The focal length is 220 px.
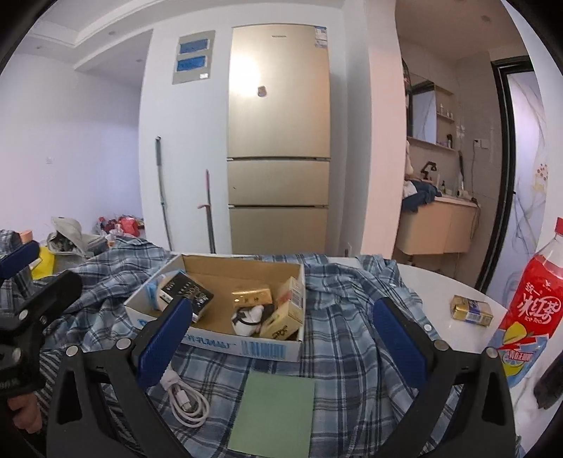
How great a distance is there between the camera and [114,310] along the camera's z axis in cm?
26.3

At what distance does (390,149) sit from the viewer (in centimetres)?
107.4

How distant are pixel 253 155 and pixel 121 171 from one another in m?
2.806

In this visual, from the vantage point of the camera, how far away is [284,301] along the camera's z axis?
0.261 meters

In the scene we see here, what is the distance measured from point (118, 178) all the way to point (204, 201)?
6.959ft

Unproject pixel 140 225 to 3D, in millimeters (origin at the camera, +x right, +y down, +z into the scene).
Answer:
(-2173, -148, 2853)

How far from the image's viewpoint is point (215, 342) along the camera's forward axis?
0.221 m

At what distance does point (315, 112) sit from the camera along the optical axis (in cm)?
95.3

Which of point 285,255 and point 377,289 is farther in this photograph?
point 285,255

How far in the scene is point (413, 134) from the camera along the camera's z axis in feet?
4.881

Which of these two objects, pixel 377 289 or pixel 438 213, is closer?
pixel 377 289

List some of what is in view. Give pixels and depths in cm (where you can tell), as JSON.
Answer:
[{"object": "bare table", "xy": [433, 282], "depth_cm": 38.3}, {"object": "gold packet", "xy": [472, 309]}, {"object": "red drink bottle", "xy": [535, 303]}, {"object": "small white plush", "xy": [248, 317], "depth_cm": 26.7}, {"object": "green card", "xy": [274, 412], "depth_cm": 15.2}]

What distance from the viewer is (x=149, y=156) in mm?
1476

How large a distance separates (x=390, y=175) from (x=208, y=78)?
4.881ft

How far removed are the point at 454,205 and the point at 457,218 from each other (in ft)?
0.379

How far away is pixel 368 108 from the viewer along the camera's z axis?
3.404 feet

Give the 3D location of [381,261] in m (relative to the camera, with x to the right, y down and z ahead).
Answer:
(0.219, 0.058, 0.433)

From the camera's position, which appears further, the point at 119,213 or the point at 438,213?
the point at 119,213
